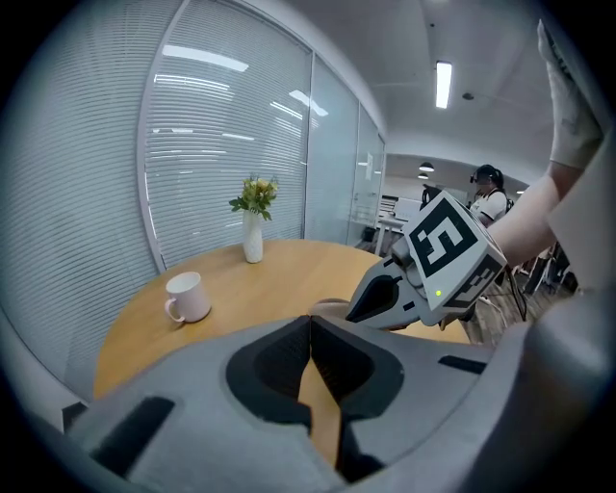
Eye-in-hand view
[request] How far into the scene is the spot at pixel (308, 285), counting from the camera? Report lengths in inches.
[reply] It's about 17.2 inches away.
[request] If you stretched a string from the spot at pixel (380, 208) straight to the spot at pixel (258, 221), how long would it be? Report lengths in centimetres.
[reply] About 401.2 centimetres apart.
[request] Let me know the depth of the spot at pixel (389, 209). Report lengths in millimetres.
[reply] About 3610 millimetres from the camera.
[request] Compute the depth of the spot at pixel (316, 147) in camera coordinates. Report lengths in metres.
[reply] The camera is 1.136 metres from the spot at pixel (316, 147).
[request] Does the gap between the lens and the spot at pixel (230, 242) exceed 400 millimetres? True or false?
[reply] true
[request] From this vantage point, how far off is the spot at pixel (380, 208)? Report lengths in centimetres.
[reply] 371.1 centimetres, roughly.
